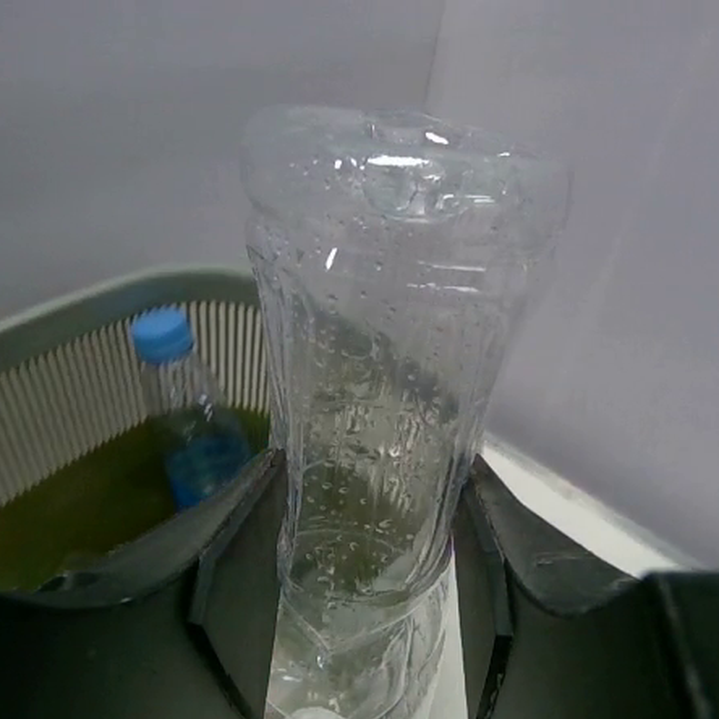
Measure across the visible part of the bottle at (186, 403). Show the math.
Physical size ≈ 4.8 cm
Opposite edges: (150, 415), (220, 392)
Apparent size = √((220 - 150)² + (415 - 392)²) = 74 px
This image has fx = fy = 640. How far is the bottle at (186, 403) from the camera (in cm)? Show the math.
Distance = focal length · physical size / apparent size = 640 · 4.8 / 74 = 41.5 cm
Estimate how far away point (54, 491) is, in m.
0.39
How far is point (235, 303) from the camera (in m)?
0.41
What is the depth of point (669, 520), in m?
0.72
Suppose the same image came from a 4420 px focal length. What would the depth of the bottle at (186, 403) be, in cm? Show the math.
Distance = focal length · physical size / apparent size = 4420 · 4.8 / 74 = 286.7 cm
